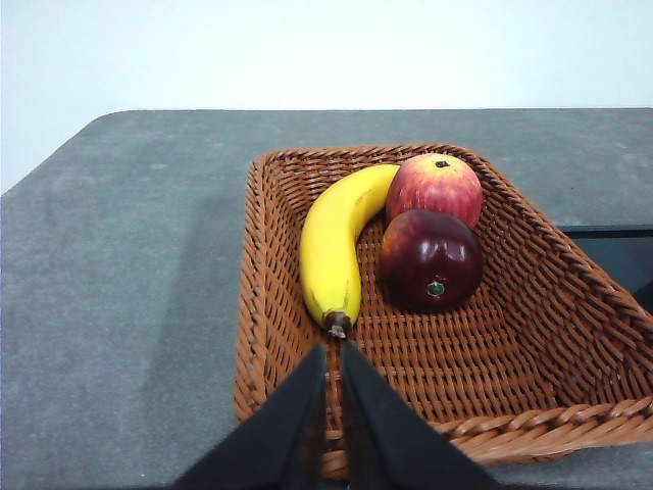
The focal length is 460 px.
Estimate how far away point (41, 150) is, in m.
0.71
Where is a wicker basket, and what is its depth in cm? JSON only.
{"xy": [536, 372], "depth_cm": 26.0}
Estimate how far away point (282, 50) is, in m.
0.66
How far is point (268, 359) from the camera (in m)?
0.20
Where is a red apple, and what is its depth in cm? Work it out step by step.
Position in the image: (432, 181)
Edge pixels: (389, 187), (481, 191)
Size in the image = √((481 − 389)² + (191 − 187)²) = 92 px
Physical size ≈ 6.5 cm
Distance from the camera = focal length × physical size / size in the image = 460 × 6.5 / 92 = 32.5 cm
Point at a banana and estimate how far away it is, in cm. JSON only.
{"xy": [337, 218], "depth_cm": 32.0}
